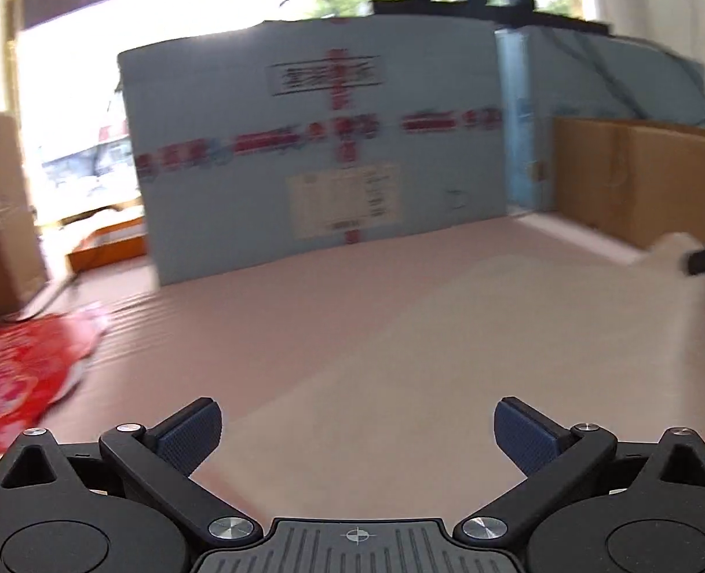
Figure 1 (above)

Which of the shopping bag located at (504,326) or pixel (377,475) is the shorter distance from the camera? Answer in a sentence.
Of pixel (377,475) and the shopping bag located at (504,326), the one nearer the lens is pixel (377,475).
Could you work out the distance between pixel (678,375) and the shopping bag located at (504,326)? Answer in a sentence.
The shopping bag located at (504,326) lies at a distance from pixel (678,375) of about 139 mm.
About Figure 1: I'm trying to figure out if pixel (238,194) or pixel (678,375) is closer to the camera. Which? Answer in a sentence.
Between pixel (238,194) and pixel (678,375), the lens is nearest to pixel (678,375).
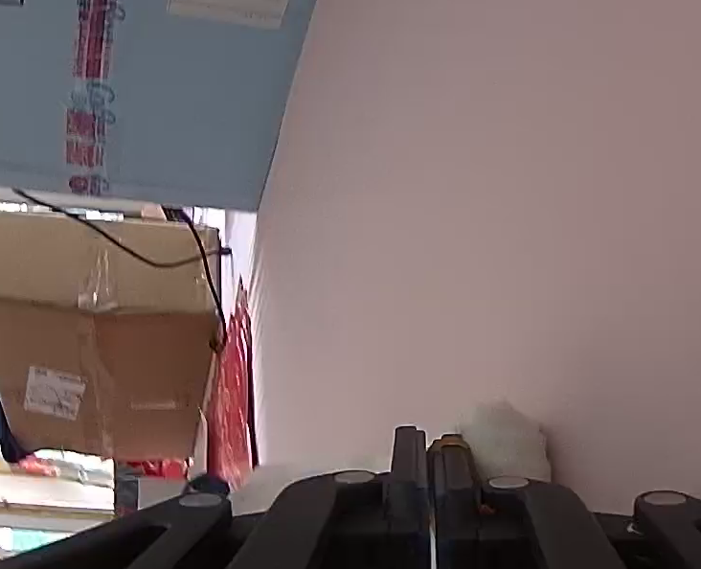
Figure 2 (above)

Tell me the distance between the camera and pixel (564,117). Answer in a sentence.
Seen from the camera, pixel (564,117) lies at a depth of 159 mm.
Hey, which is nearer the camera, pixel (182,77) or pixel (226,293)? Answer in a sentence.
In the depth comparison of pixel (182,77) and pixel (226,293), the closer one is pixel (182,77).
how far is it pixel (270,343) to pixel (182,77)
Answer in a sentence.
The segment joining pixel (270,343) and pixel (182,77) has a length of 192 mm.
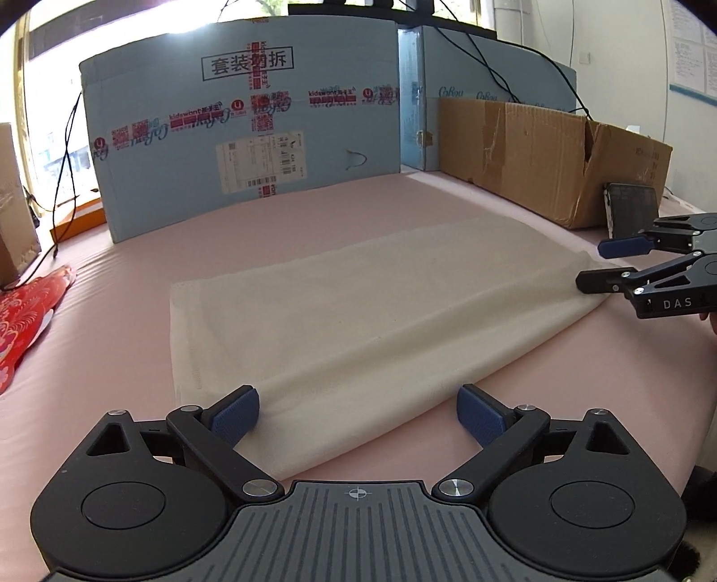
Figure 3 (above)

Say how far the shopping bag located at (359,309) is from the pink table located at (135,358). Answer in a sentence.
A straight line from the shopping bag located at (359,309) to the pink table located at (135,358) would be 160 mm long.
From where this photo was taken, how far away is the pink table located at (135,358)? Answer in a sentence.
From where the picture was taken, the pink table located at (135,358) is about 191 mm away.
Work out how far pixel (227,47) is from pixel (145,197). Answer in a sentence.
The direct distance between pixel (227,47) and pixel (145,197) works out to 237 mm.
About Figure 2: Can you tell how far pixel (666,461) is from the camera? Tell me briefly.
Pixel (666,461) has a depth from the camera of 117 mm.
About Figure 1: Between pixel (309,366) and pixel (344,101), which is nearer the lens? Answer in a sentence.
Between pixel (344,101) and pixel (309,366), the lens is nearest to pixel (309,366).
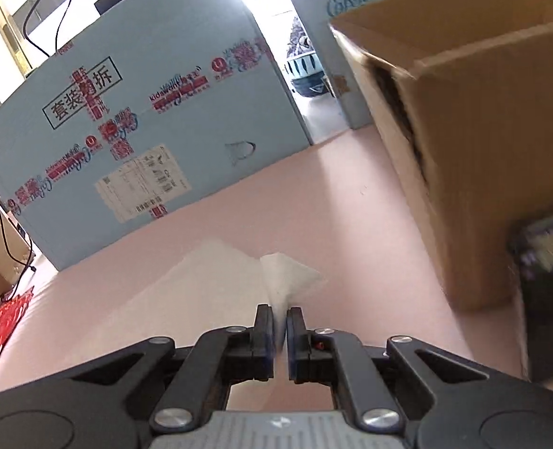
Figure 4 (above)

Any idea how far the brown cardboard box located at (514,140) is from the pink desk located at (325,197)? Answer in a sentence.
The brown cardboard box located at (514,140) and the pink desk located at (325,197) are 243 mm apart.
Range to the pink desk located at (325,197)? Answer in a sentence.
The pink desk located at (325,197) appears at a camera distance of 333 mm.
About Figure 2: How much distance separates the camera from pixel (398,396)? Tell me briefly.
Pixel (398,396) appears at a camera distance of 249 mm.
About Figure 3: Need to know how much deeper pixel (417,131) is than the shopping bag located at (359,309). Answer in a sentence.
Along the viewing axis, pixel (417,131) lies beyond the shopping bag located at (359,309) by 325 mm.
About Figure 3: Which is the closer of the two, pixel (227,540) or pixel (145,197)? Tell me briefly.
Depth-wise, of pixel (227,540) and pixel (145,197), the nearer is pixel (227,540).
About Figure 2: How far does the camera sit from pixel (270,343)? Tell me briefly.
Along the camera's viewing axis, pixel (270,343) is 487 mm out.
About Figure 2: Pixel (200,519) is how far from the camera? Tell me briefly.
Pixel (200,519) lies at roughly 86 mm from the camera.
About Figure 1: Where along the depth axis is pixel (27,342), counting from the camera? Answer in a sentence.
The distance from the camera to pixel (27,342) comes out to 362 mm.
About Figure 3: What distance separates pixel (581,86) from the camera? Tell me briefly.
Looking through the camera, pixel (581,86) is about 1446 mm away.
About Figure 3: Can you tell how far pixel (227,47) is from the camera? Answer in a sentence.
The estimated depth of pixel (227,47) from the camera is 322 mm.
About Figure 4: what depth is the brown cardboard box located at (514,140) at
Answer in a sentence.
The brown cardboard box located at (514,140) has a depth from the camera of 92 mm.
